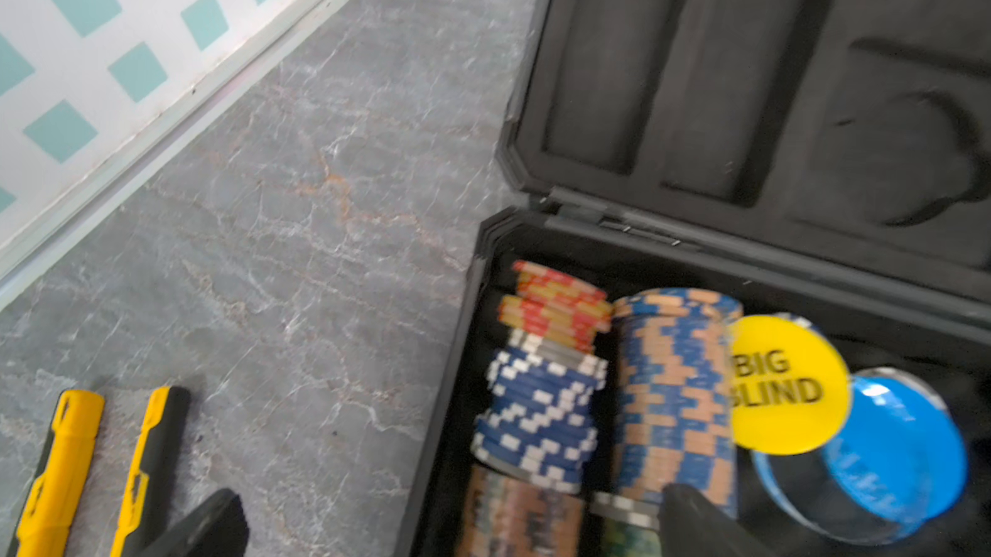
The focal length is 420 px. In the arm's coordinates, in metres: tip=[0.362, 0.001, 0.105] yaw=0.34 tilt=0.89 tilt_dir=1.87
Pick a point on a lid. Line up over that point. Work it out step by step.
Lid: at (785, 75)
Going straight down, the gripper lands at: (440, 498)
Gap right in the image ≈ 0.140 m
Gap up in the image ≈ 0.147 m
Image right, in the arm's axes = (cos(yaw), sin(yaw)) = (cos(0.34), sin(0.34)) = (0.943, 0.333)
Image up, in the arm's axes = (-sin(yaw), cos(yaw)) = (-0.333, 0.943)
Move = gap right × image right + gap up × image up = 0.140 × (0.943, 0.333) + 0.147 × (-0.333, 0.943) = (0.083, 0.185) m
Goal = tip + move = (0.362, 0.001) + (0.083, 0.185) = (0.445, 0.186) m
Length of the move = √(0.083² + 0.185²) = 0.203 m
Lined up before moving (within 0.02 m)? 0.203 ≥ 0.02, so no
